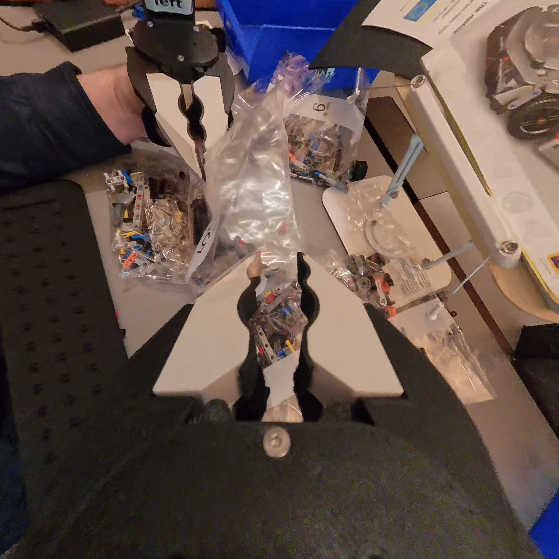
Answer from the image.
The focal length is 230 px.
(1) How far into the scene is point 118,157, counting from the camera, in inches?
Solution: 13.3 inches
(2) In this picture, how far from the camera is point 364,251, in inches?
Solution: 14.8 inches
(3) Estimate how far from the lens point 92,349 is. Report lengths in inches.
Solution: 9.7 inches
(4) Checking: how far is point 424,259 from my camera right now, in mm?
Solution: 369 millimeters
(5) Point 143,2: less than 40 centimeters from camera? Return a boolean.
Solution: True
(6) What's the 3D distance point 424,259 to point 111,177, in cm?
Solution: 47.5 centimeters
